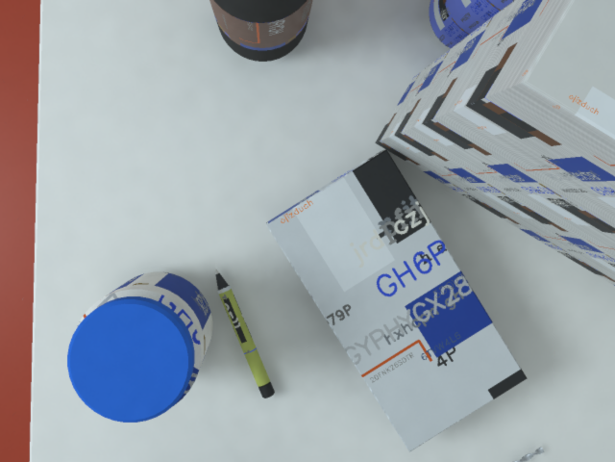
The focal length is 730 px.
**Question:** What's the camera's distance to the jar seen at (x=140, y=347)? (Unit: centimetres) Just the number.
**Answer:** 38.3

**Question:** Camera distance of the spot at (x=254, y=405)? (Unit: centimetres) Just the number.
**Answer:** 49.6

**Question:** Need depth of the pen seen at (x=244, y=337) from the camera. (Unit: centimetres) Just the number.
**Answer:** 48.4

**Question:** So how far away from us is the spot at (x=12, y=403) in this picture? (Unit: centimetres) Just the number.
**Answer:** 130.3

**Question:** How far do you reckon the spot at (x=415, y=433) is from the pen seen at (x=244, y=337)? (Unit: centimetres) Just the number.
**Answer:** 12.6

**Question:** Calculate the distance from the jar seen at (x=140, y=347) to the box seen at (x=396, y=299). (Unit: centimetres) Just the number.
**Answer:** 16.4

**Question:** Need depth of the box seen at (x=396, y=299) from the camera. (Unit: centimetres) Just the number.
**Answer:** 46.1

